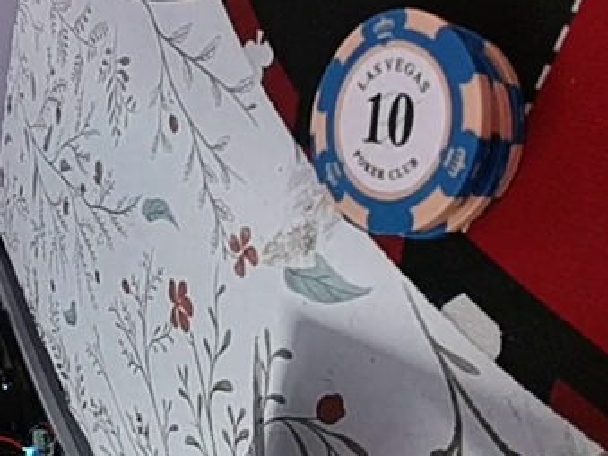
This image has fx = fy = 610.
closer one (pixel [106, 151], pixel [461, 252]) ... Pixel [461, 252]
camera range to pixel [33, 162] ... 380 mm
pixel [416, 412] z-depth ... 124 mm
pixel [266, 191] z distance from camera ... 168 mm
